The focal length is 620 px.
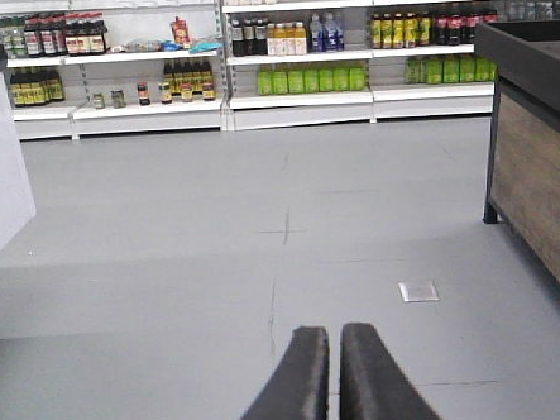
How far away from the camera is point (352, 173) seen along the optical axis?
308.3 cm

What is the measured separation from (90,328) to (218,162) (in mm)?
1587

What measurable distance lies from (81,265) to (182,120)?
177.5 cm

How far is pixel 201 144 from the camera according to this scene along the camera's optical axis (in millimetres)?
3726

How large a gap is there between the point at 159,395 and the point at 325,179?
162.5cm

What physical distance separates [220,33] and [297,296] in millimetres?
2518

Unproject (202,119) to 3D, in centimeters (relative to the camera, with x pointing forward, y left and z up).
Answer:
(395.8, 47.9, 56.3)

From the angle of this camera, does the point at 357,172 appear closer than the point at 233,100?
Yes

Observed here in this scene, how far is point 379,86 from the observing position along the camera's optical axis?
4.134 m

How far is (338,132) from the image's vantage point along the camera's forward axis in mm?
3782

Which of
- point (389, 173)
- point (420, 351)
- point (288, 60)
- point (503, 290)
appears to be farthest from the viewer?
point (288, 60)

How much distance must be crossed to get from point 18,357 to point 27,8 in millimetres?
2936

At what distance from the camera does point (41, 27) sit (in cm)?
393.6

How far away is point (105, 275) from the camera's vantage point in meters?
2.272

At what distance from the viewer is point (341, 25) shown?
395.0 cm

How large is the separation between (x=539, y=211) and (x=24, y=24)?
11.032 feet

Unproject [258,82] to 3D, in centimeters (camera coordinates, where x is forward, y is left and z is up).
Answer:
(406.8, 13.9, 82.0)

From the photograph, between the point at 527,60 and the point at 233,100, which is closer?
the point at 527,60

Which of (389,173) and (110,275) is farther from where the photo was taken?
(389,173)

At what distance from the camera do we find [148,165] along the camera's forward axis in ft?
11.286

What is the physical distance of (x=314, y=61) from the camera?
4029 mm

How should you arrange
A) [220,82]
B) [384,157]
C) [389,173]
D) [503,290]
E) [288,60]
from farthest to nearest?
1. [220,82]
2. [288,60]
3. [384,157]
4. [389,173]
5. [503,290]

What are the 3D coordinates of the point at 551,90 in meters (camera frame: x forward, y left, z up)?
(1.550, -0.687, 0.303)
